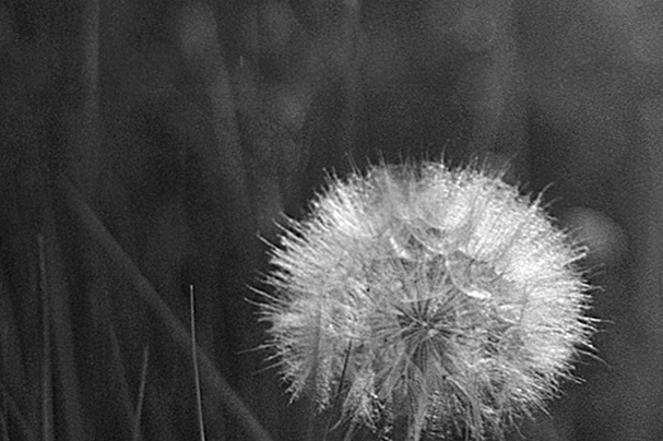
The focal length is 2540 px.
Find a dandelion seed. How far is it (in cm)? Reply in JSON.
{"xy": [427, 301], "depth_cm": 37.8}
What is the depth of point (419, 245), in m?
0.386
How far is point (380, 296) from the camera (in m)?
0.378
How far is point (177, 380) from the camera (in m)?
0.512
